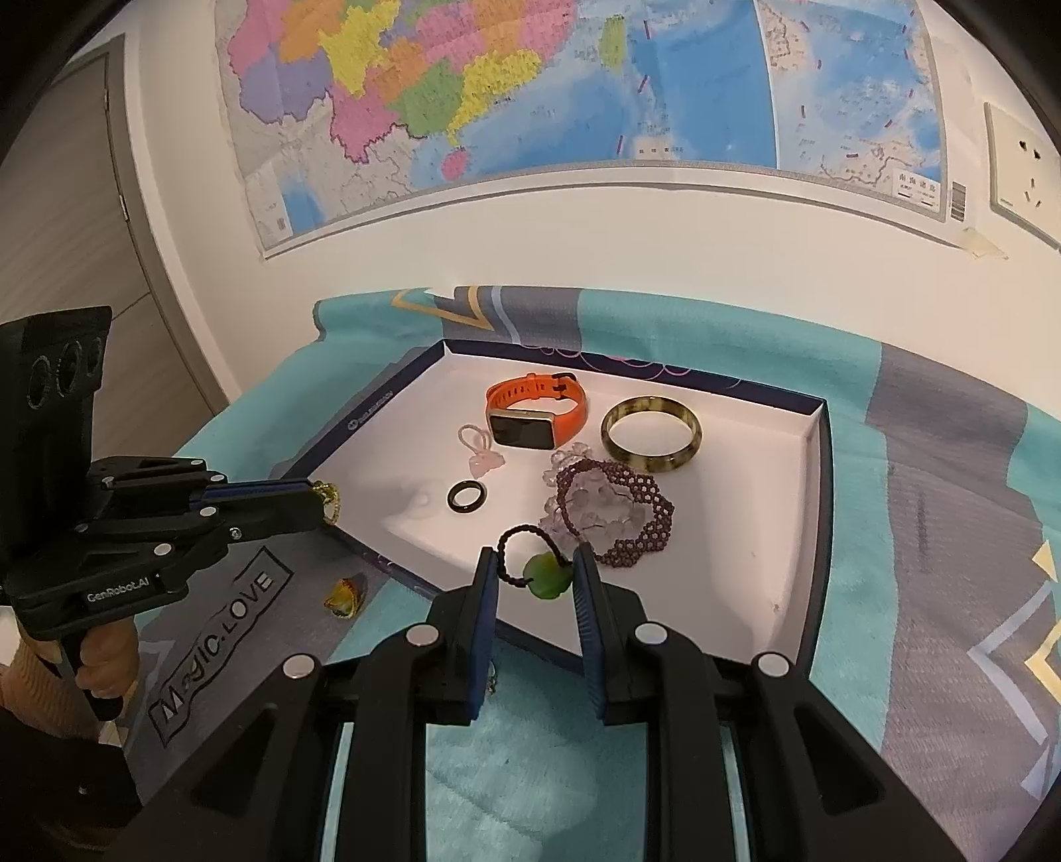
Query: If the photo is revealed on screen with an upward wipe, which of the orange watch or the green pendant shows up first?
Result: The green pendant
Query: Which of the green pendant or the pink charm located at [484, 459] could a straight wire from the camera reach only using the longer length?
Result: The pink charm
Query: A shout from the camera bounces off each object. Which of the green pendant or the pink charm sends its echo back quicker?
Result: The green pendant
